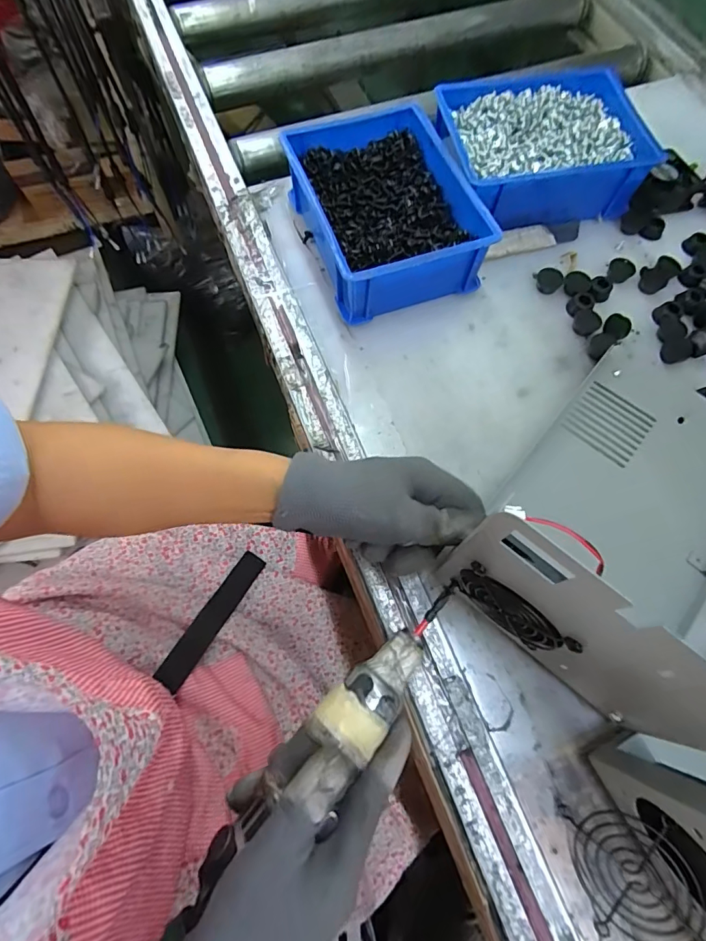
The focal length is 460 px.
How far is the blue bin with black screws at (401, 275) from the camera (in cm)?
44.1
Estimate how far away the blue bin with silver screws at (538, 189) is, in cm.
47.5
